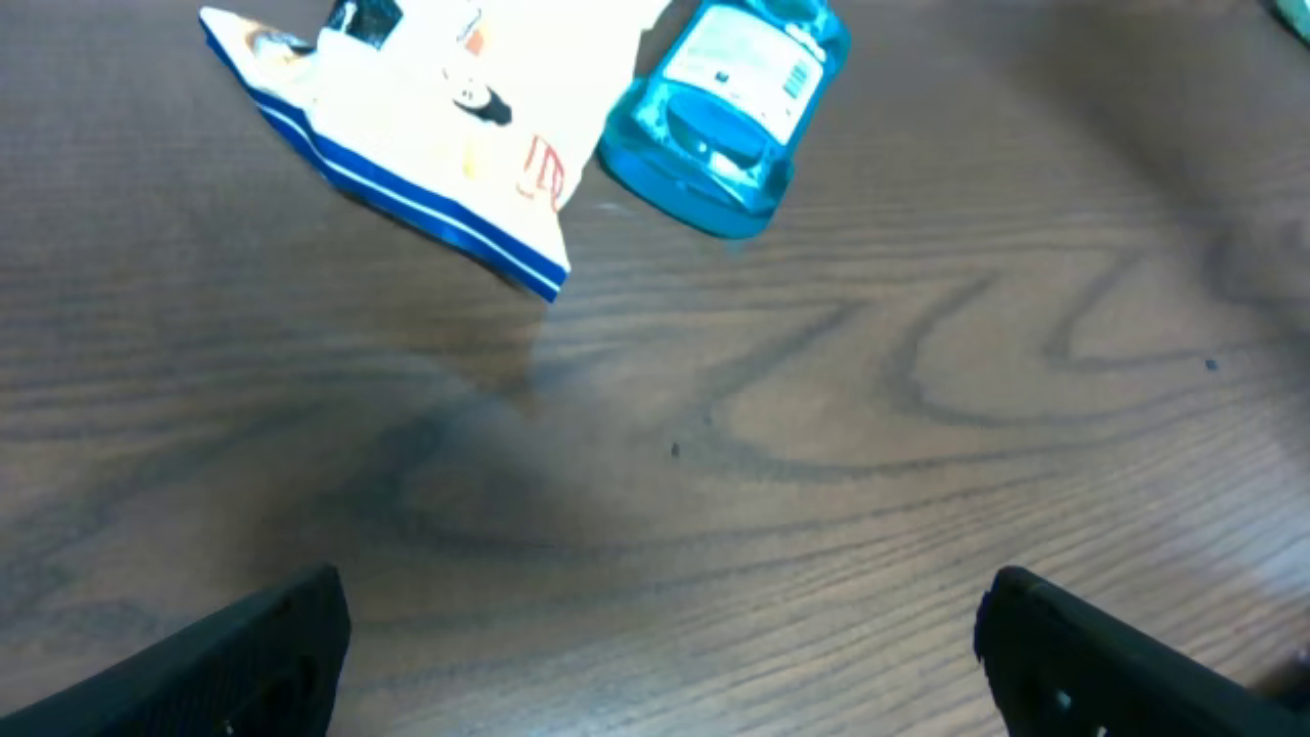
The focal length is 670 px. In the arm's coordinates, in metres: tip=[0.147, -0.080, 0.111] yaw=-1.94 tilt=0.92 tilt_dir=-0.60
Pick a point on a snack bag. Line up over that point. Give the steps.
Snack bag: pixel (443, 101)
Where the gripper would land: (541, 643)
Gap right in the image ~ -0.050 m
Gap up in the image ~ 0.152 m
Image right, in the arm's axes = (cos(yaw), sin(yaw)) = (cos(-1.94), sin(-1.94)) = (-0.361, -0.933)
Image up, in the arm's axes = (-sin(yaw), cos(yaw)) = (0.933, -0.361)
Move = gap right * image right + gap up * image up = -0.050 * (-0.361, -0.933) + 0.152 * (0.933, -0.361) = (0.160, -0.008) m
New position = tip + move = (0.147, -0.080) + (0.160, -0.008) = (0.307, -0.088) m
Distance to move = sqrt(0.160**2 + (-0.008)**2) = 0.160 m
Already lined up (within 0.02 m)? 0.160 >= 0.02, so no
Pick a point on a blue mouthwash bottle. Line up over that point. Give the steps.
Blue mouthwash bottle: pixel (707, 123)
Where the gripper would land: (541, 643)
Gap right in the image ~ 0.044 m
Gap up in the image ~ 0.188 m
Image right, in the arm's axes = (cos(yaw), sin(yaw)) = (cos(-1.94), sin(-1.94)) = (-0.361, -0.933)
Image up, in the arm's axes = (-sin(yaw), cos(yaw)) = (0.933, -0.361)
Move = gap right * image right + gap up * image up = 0.044 * (-0.361, -0.933) + 0.188 * (0.933, -0.361) = (0.160, -0.109) m
New position = tip + move = (0.147, -0.080) + (0.160, -0.109) = (0.307, -0.189) m
Distance to move = sqrt(0.160**2 + (-0.109)**2) = 0.194 m
Already lined up (within 0.02 m)? 0.194 >= 0.02, so no
